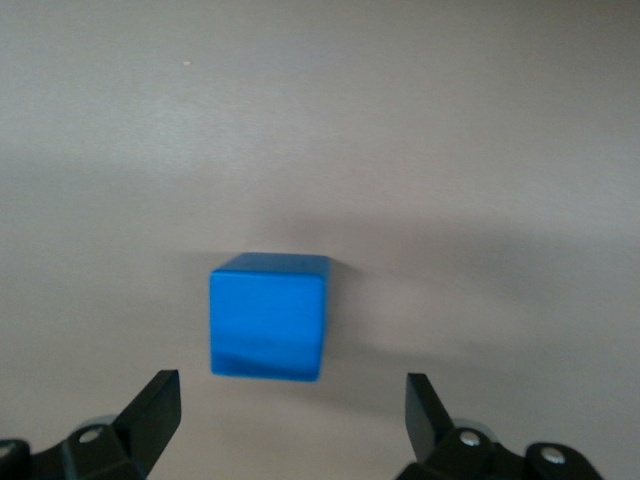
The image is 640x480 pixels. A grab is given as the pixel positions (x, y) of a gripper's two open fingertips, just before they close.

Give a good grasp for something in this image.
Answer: [[194, 307], [367, 301]]

